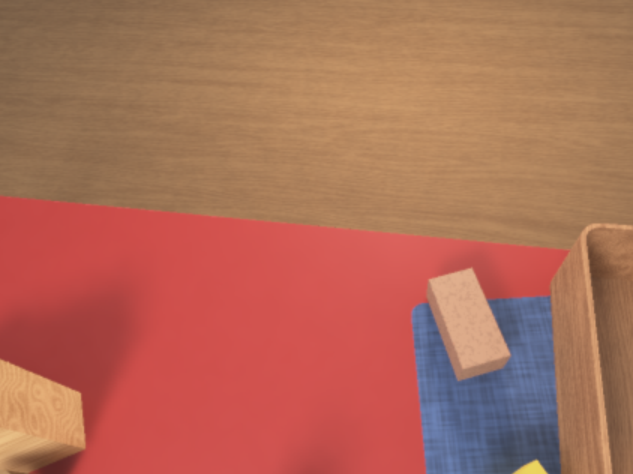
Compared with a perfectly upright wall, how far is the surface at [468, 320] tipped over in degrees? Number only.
90
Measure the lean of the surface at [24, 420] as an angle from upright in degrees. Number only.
0
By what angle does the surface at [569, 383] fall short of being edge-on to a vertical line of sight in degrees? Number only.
0
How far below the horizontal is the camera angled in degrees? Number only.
57
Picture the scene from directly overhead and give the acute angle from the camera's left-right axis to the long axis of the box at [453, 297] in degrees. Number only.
78
